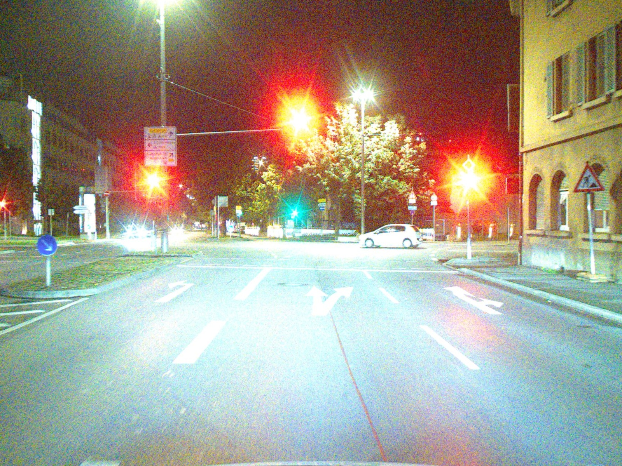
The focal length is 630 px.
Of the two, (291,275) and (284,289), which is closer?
(284,289)

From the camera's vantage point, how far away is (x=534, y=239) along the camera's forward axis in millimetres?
21483

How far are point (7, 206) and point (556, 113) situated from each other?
68949mm

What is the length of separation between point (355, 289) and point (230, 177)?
63428mm

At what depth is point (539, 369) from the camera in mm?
7129

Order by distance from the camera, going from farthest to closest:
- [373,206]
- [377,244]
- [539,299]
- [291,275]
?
1. [373,206]
2. [377,244]
3. [291,275]
4. [539,299]

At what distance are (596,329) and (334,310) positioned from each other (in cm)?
440

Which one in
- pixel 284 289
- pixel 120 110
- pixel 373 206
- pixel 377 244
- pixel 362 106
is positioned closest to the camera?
pixel 284 289

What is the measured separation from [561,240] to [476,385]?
1448 cm

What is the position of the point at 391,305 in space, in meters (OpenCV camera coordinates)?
(1.62, 1.38, 12.65)

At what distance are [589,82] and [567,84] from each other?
1435 millimetres

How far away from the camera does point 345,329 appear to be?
382 inches

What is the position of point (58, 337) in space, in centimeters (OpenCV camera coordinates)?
(-356, 140, 880)

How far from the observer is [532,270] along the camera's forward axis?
2046 cm

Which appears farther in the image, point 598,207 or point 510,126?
point 510,126

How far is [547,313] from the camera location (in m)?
11.7

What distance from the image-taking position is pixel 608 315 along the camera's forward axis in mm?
11021

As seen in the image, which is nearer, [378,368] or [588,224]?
[378,368]

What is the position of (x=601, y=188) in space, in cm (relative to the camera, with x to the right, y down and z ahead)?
(751, -110, 1641)

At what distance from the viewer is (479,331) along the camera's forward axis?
31.6 feet

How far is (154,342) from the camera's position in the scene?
842cm

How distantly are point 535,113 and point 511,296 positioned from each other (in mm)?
9171

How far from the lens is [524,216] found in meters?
22.3
